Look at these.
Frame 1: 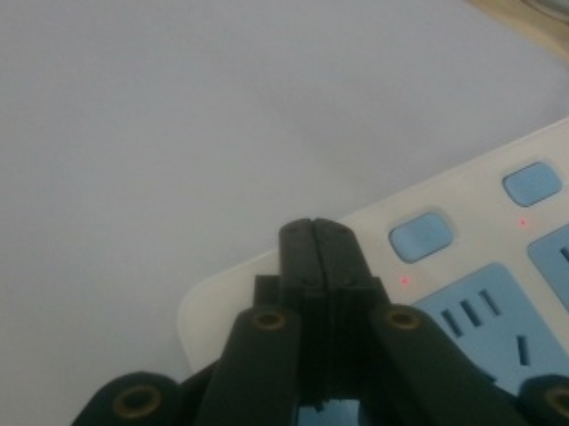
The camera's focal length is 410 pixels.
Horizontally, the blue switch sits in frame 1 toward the right.
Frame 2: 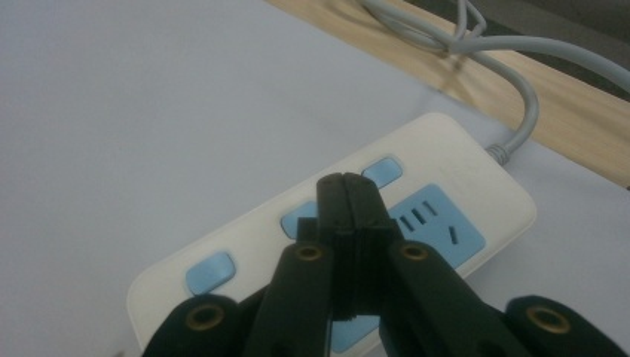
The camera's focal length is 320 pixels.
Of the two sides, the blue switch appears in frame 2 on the left.
